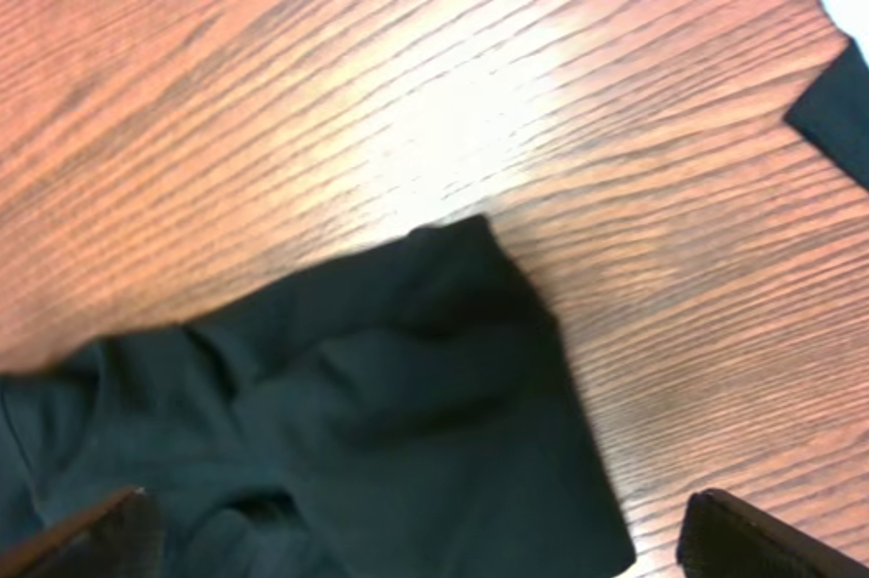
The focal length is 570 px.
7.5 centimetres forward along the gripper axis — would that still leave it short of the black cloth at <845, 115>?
Yes
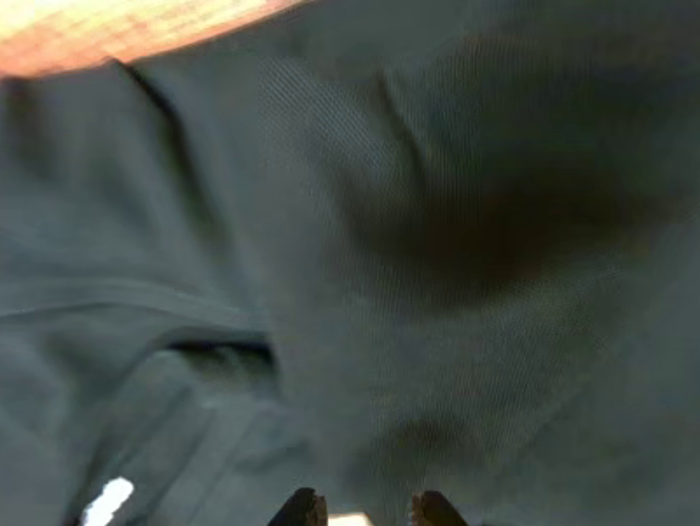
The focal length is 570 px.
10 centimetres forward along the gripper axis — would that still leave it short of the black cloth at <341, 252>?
No
